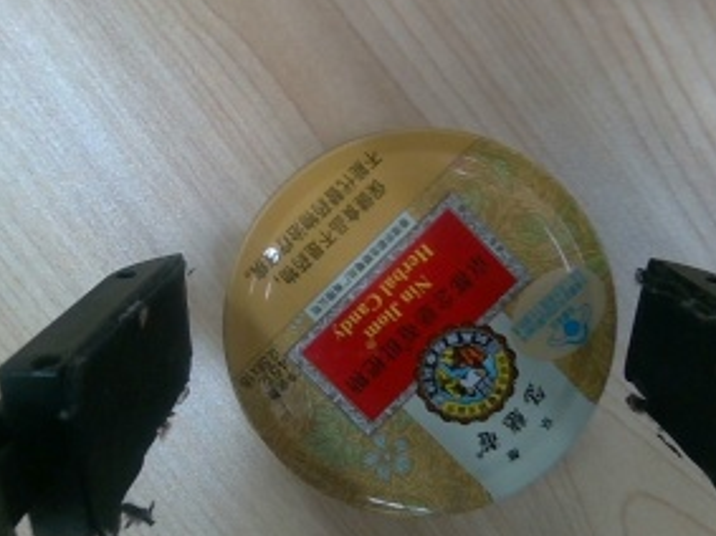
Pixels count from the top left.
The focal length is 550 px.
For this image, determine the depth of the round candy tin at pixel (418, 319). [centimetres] Depth: 9.7 centimetres.
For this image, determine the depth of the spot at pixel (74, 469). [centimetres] Depth: 6.3 centimetres.
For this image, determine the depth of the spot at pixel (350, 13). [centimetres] Depth: 11.4 centimetres.
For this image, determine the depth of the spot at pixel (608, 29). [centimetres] Depth: 11.7 centimetres.
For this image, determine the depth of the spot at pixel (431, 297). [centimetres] Depth: 9.7 centimetres.
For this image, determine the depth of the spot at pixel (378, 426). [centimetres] Depth: 9.9 centimetres.
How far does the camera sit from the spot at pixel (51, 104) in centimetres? It's about 11.3 centimetres away.
